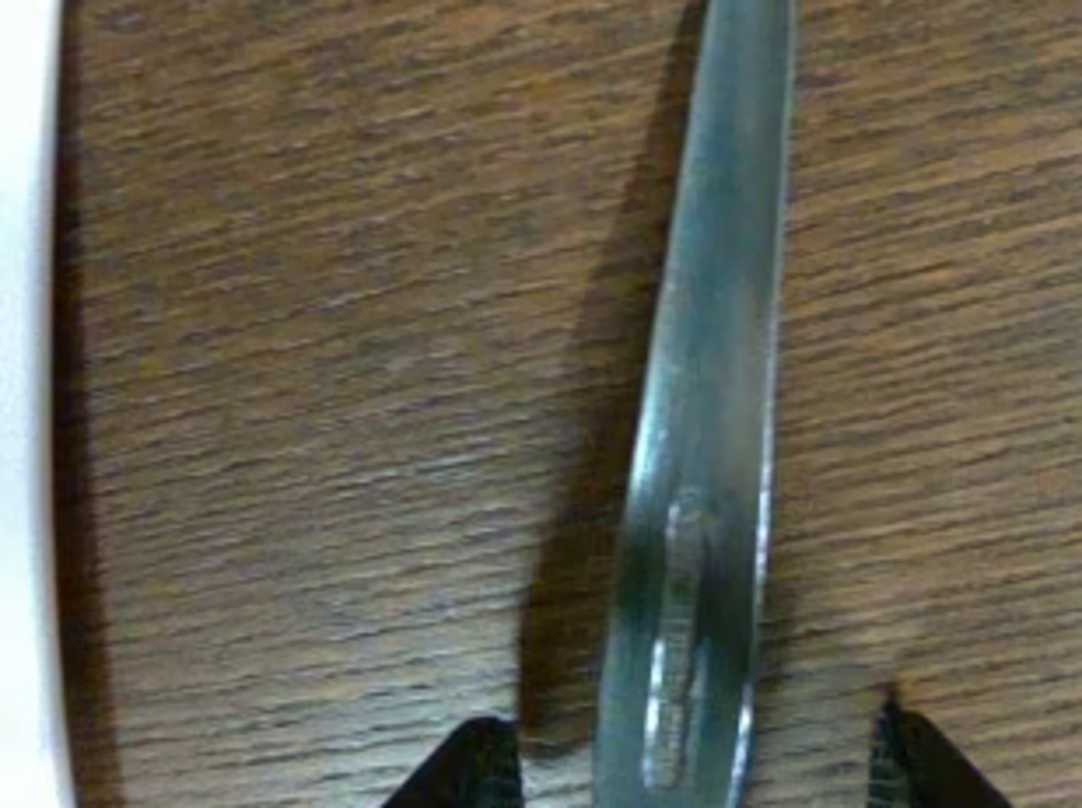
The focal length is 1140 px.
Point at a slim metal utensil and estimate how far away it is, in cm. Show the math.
Pixel: (695, 512)
Opposite edges: (633, 462), (770, 473)
Size in pixels = sqrt((770 - 633)^2 + (473 - 462)^2) = 137 px
Physical size: about 1.1 cm
Distance from the camera = focal length * physical size / size in pixels = 1140 * 1.1 / 137 = 9.2 cm
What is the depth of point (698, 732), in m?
0.093
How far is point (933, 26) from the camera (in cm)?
8.0
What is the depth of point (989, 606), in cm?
9.2
